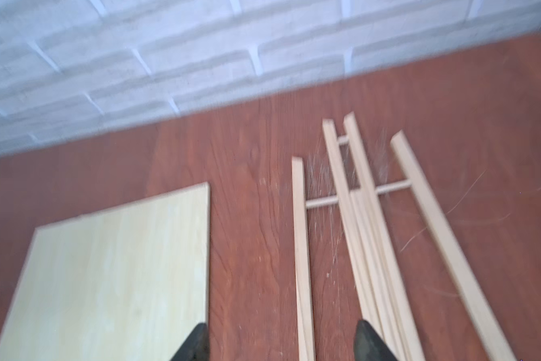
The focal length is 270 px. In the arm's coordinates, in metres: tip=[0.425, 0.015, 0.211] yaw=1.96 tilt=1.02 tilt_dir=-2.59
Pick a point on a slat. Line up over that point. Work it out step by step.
Slat: pixel (502, 357)
Where the gripper would land: (336, 351)
Gap right in the picture ≈ 0.136 m
Gap up in the picture ≈ -0.004 m
Picture right, in the arm's axes = (cos(yaw), sin(yaw)) = (cos(1.96), sin(1.96)) = (-0.379, 0.925)
Picture up, in the arm's axes = (-sin(yaw), cos(yaw)) = (-0.925, -0.379)
Move = gap right * picture right + gap up * picture up = 0.136 * (-0.379, 0.925) + (-0.004) * (-0.925, -0.379) = (-0.048, 0.127) m
Target = tip + move = (0.425, 0.015) + (-0.048, 0.127) = (0.377, 0.142) m
Length of the move = sqrt((-0.048)^2 + 0.127^2) = 0.136 m
Lined up already (within 0.02 m)? 0.136 >= 0.02, so no
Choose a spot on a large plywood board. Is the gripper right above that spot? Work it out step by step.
Large plywood board: pixel (110, 299)
Where the gripper would land: (336, 351)
Gap right in the picture ≈ -0.281 m
Gap up in the picture ≈ 0.050 m
Picture right, in the arm's axes = (cos(yaw), sin(yaw)) = (cos(1.96), sin(1.96)) = (-0.379, 0.925)
Picture up, in the arm's axes = (-sin(yaw), cos(yaw)) = (-0.925, -0.379)
Move = gap right * picture right + gap up * picture up = -0.281 * (-0.379, 0.925) + 0.050 * (-0.925, -0.379) = (0.060, -0.279) m
Target = tip + move = (0.425, 0.015) + (0.060, -0.279) = (0.485, -0.264) m
Length of the move = sqrt(0.060^2 + (-0.279)^2) = 0.285 m
Lined up (within 0.02 m)? 0.285 >= 0.02, so no
